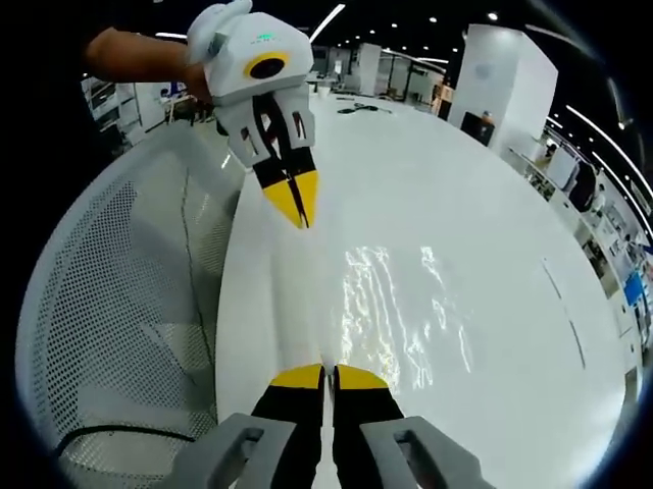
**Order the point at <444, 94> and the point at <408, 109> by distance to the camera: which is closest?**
the point at <408, 109>

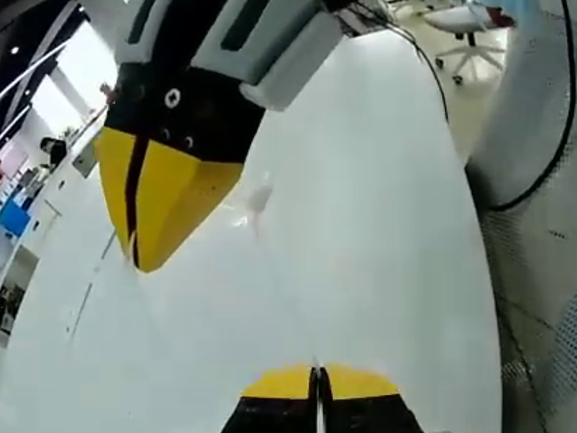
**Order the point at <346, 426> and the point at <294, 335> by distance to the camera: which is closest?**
the point at <346, 426>

